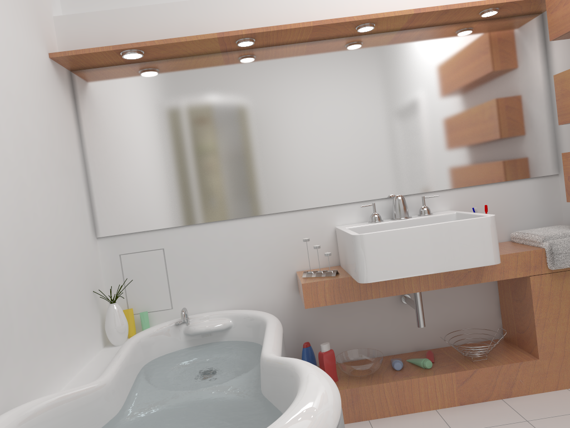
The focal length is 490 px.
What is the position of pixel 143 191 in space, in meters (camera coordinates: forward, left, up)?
(2.64, 0.76, 0.12)

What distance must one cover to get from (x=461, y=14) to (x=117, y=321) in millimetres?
2339

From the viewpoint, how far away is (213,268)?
268cm

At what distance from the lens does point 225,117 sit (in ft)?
8.67

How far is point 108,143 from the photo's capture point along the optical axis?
2618mm

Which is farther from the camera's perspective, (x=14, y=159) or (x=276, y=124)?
(x=276, y=124)

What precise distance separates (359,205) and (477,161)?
27.5 inches

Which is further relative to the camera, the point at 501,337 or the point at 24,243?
the point at 501,337

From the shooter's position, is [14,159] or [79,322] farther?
[79,322]

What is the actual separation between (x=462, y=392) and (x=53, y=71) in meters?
2.51

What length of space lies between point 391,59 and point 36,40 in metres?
1.75

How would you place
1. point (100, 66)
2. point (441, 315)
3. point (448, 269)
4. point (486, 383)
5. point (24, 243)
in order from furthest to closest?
1. point (441, 315)
2. point (100, 66)
3. point (486, 383)
4. point (448, 269)
5. point (24, 243)

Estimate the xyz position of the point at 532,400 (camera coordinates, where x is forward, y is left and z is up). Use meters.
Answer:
(2.37, -1.19, -0.90)

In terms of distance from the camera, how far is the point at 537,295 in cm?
241

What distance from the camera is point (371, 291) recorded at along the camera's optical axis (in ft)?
7.77

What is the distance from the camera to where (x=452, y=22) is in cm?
265

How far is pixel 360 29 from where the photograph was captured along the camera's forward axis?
8.21ft

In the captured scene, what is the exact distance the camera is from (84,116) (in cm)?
261

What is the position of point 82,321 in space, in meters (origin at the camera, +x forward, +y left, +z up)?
(2.29, 0.94, -0.50)

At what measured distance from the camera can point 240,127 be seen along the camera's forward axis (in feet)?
8.69

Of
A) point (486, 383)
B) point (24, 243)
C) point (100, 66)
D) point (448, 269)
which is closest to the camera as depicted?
point (24, 243)

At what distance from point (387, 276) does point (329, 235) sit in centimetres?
59

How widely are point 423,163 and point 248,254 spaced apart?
42.6 inches
